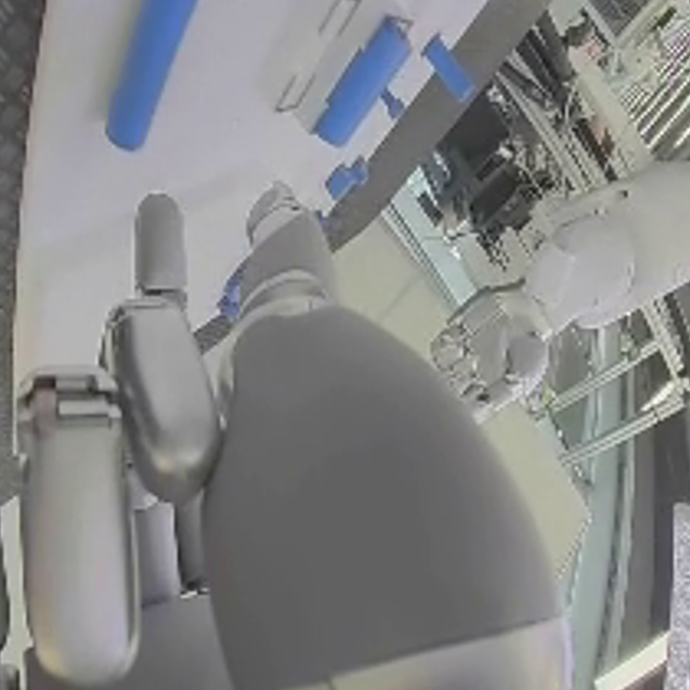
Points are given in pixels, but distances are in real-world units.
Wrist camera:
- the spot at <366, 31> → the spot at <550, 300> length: 13.8 inches
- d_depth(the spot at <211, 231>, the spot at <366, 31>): 3.1 inches
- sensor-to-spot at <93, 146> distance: 5.2 inches
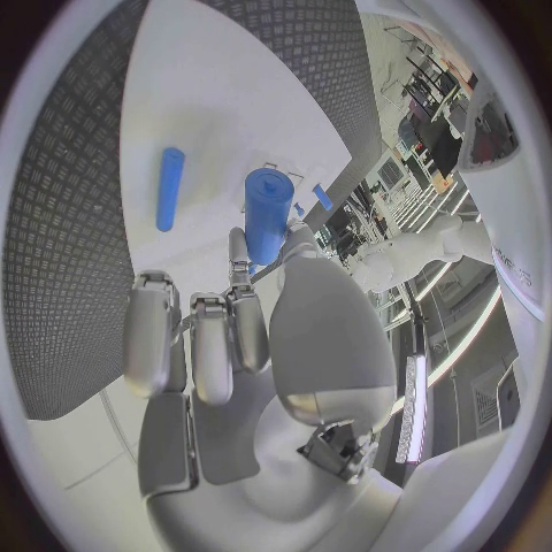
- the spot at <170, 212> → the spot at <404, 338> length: 100.8 inches
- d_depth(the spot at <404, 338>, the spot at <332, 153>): 54.3 inches
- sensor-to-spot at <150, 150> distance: 2.6 inches
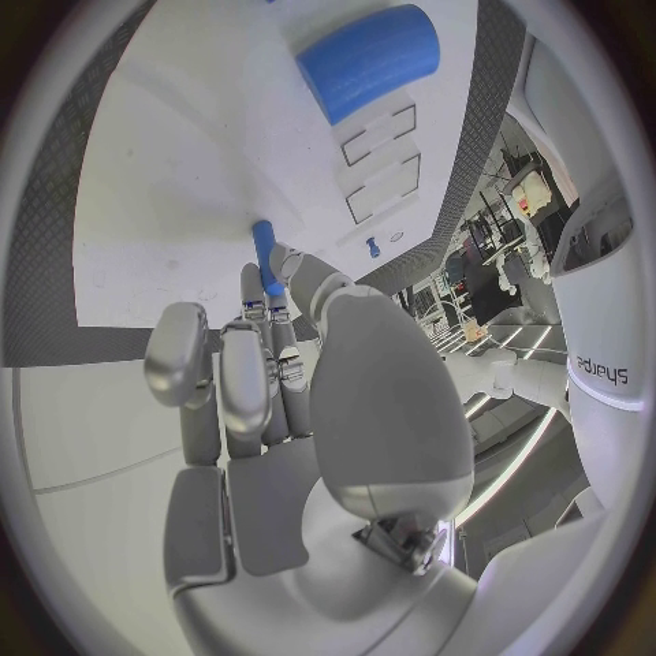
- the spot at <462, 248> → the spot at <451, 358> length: 89.1 inches
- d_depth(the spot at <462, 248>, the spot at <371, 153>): 68.2 inches
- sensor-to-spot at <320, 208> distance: 6.0 inches
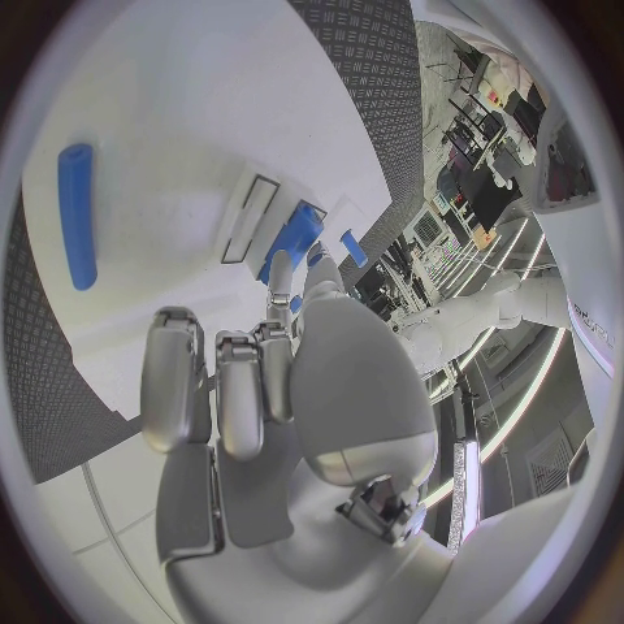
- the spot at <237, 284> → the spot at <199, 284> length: 1.6 inches
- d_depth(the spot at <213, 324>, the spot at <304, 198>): 2.5 inches
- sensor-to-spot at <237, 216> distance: 4.1 inches
